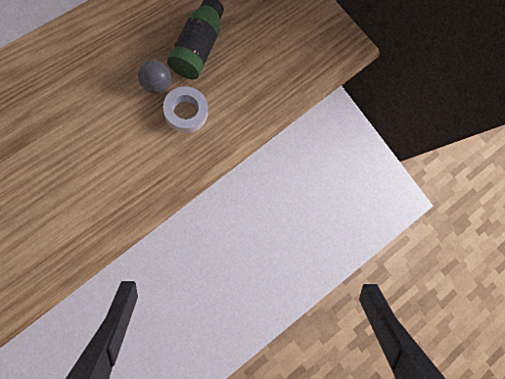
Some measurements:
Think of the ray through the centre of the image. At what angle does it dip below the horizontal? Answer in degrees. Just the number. 76
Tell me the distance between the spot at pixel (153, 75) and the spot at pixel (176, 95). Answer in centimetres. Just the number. 4
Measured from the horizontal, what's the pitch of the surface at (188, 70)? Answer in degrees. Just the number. 90
